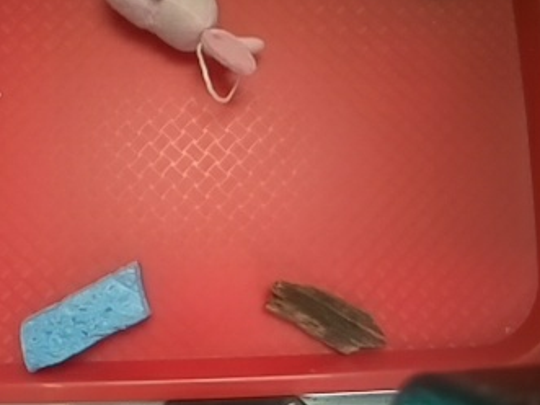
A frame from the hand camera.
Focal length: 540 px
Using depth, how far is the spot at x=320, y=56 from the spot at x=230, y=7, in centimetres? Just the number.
5.7
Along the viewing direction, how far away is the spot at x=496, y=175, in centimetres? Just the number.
31.7
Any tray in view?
yes
